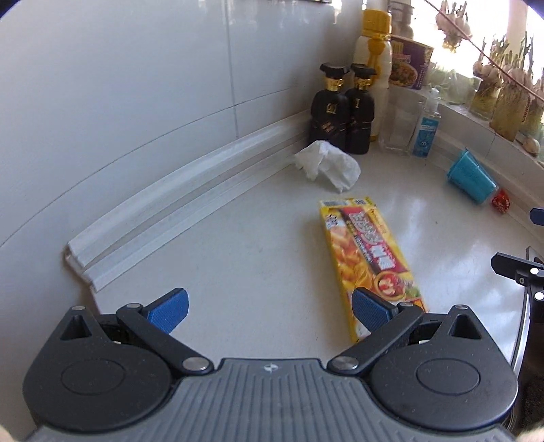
**For this photo, is the white counter at column 245, row 245 or the yellow food box at column 371, row 258 closer to the camera? Format: JSON**
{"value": "yellow food box"}

**camera distance: pixel column 184, row 141 less than pixel column 311, row 64? Format: JSON**
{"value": true}

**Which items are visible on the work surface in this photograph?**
A printed box, crumpled white tissue, bottles, jars and a blue cylindrical object

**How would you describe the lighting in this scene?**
Bright, with strong light at the upper right

**Need depth of pixel column 376, row 268 from the camera. I need it in cm. Format: JSON**
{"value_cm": 22.4}

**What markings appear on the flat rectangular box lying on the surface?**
The box has a red printed panel with pale lettering and a yellow border.

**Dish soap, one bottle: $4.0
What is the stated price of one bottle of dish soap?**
$4.0

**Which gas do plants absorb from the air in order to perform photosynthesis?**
Carbon dioxide

**From this vantage point, how far off is the crumpled white tissue at column 328, row 163, in cm? Format: JSON**
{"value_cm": 32.4}

